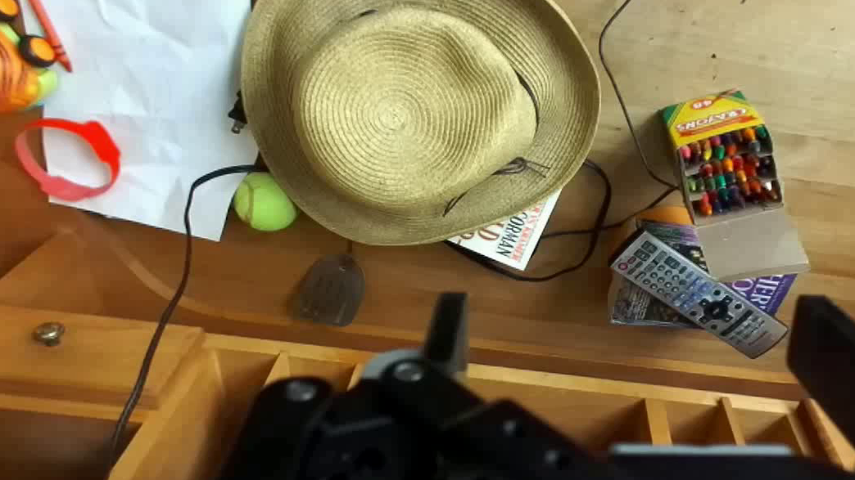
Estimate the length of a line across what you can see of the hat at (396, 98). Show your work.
Actual size ≈ 32.5 cm
Endpoints: (244, 98), (599, 98)
Size in pixels = 599 − 244 = 355 px
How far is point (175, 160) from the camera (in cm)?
60.7
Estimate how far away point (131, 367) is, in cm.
49.8
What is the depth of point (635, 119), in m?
0.583
